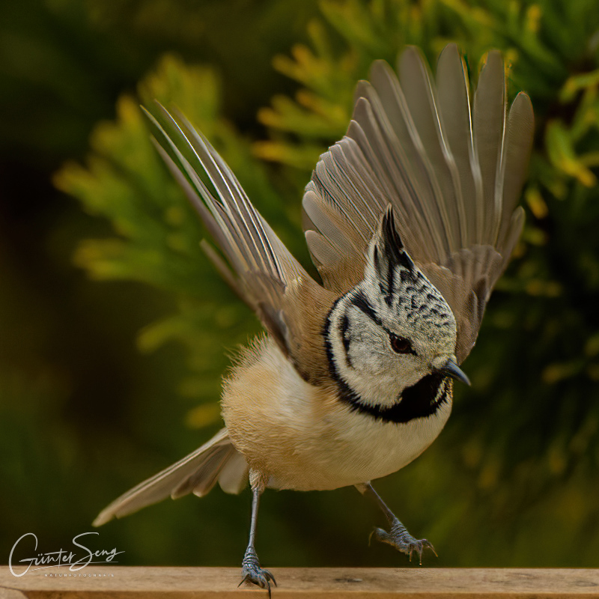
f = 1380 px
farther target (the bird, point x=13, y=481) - point x=13, y=481
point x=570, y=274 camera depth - 32.7 cm
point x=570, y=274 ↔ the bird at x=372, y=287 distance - 8.0 cm
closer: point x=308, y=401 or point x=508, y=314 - point x=308, y=401
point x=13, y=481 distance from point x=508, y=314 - 15.9 cm
